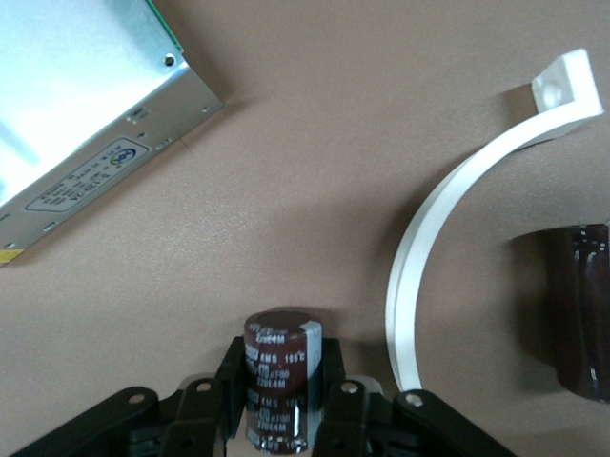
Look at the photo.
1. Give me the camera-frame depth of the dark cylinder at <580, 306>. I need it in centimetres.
Looking through the camera, the dark cylinder at <580, 306> is about 12.9cm away.
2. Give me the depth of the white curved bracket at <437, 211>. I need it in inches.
The distance from the camera to the white curved bracket at <437, 211> is 5.1in.
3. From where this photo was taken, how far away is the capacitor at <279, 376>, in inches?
The distance from the camera to the capacitor at <279, 376> is 5.0in.
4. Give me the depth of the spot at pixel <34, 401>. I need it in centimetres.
The distance from the camera to the spot at pixel <34, 401> is 16.8cm.
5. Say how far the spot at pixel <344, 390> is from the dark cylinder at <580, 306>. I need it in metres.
The segment joining the spot at pixel <344, 390> and the dark cylinder at <580, 306> has a length of 0.089m.
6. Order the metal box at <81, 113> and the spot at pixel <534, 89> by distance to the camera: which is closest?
Of the metal box at <81, 113> and the spot at pixel <534, 89>, the lower depth value goes to the metal box at <81, 113>.
